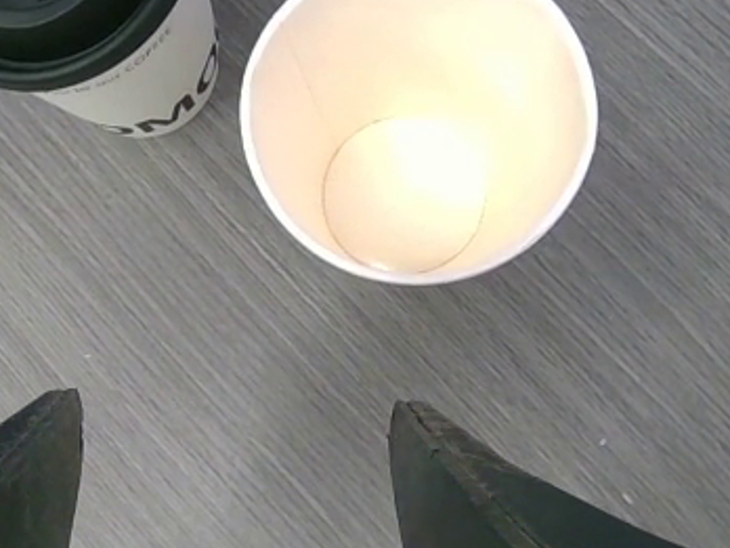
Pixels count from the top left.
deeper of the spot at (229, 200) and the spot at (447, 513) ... The spot at (229, 200).
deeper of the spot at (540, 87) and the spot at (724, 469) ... The spot at (724, 469).
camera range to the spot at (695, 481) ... 0.311 m.
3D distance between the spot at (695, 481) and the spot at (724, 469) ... 0.011 m.
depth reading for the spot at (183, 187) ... 0.326 m.
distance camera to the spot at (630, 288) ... 0.319 m.
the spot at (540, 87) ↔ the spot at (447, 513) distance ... 0.155 m.
